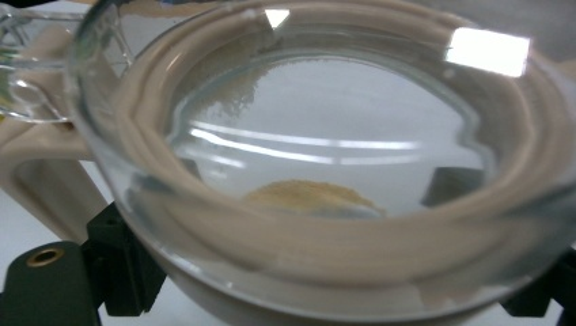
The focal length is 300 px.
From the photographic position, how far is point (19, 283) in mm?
56

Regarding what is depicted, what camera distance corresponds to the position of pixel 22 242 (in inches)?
6.61

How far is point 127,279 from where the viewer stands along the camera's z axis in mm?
67

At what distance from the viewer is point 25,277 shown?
0.06 meters

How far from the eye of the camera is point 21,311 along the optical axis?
0.166 feet

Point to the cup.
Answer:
(326, 136)

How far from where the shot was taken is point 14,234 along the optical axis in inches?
6.77
